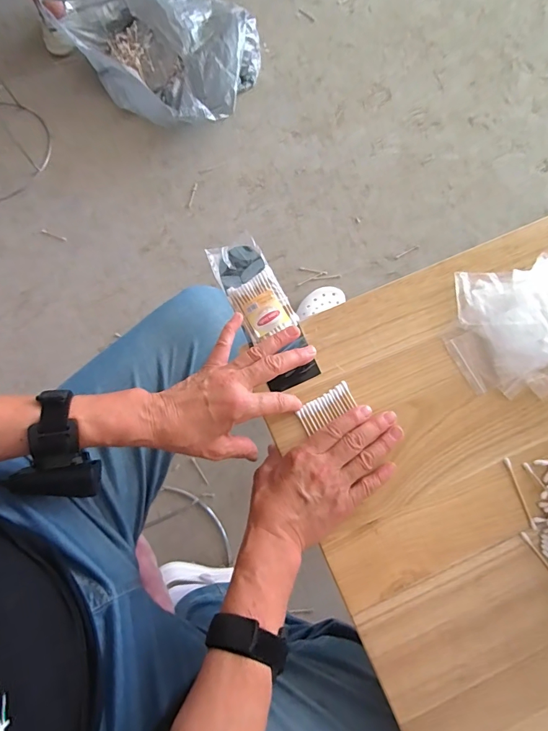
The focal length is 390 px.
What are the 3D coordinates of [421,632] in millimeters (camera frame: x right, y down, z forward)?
(139, 251, 377)

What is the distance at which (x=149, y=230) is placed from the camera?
3.458 ft

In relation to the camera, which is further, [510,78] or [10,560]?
[510,78]

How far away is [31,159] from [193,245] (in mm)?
547

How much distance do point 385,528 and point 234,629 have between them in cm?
17.8

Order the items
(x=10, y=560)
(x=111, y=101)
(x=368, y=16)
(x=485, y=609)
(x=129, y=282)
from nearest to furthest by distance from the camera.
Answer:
(x=10, y=560) < (x=485, y=609) < (x=129, y=282) < (x=111, y=101) < (x=368, y=16)

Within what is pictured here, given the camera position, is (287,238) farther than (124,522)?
Yes

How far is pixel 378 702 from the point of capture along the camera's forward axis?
41.8cm

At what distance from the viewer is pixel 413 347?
450mm

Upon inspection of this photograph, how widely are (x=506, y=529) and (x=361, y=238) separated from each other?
83.6 cm

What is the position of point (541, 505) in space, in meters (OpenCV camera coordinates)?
(0.269, 0.141, 0.405)

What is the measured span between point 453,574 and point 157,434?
31.5cm

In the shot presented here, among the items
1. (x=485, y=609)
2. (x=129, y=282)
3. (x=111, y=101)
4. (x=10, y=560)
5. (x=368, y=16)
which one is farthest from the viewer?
(x=368, y=16)

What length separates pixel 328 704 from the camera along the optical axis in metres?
0.403

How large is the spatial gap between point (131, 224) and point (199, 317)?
725 millimetres

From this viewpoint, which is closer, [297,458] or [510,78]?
[297,458]

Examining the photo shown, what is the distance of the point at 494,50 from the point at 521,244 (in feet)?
3.821

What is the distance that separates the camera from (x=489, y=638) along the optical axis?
0.375 metres

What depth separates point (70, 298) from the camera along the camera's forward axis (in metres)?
1.006

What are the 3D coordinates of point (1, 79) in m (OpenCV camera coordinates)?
(-0.812, -0.854, 1.146)

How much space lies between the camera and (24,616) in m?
0.294

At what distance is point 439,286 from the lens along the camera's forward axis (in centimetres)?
46.9

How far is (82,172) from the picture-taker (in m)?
1.119
